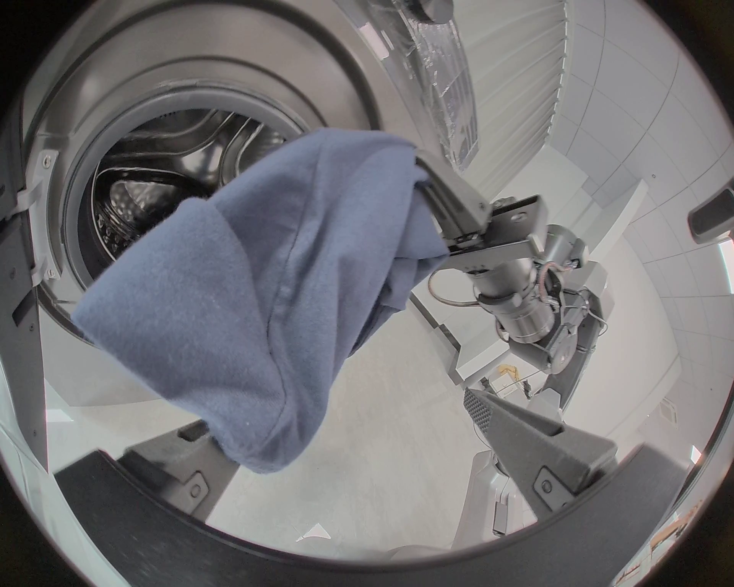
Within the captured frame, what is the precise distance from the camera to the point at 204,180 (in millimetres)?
317

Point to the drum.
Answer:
(153, 191)

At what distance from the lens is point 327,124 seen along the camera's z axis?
0.514 feet

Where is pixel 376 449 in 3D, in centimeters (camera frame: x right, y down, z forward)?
(4.0, 62.4, 65.8)

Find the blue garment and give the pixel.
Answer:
(253, 306)

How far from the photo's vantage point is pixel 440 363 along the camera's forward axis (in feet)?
5.941

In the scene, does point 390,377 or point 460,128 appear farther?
point 390,377

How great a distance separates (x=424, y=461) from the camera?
0.759 metres

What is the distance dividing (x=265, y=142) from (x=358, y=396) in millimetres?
948

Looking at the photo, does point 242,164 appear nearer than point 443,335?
Yes

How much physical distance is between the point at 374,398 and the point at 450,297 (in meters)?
1.843

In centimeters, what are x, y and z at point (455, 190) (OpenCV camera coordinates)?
(6.0, -7.0, 11.9)

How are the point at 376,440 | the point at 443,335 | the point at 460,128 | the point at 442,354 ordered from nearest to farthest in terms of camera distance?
the point at 460,128, the point at 376,440, the point at 442,354, the point at 443,335

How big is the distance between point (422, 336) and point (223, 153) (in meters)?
2.017

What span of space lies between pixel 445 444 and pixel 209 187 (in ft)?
4.990

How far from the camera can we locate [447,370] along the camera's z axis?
1.808 m

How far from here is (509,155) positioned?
54.68 inches

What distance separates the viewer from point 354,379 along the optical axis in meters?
0.879

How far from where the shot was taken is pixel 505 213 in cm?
14.5
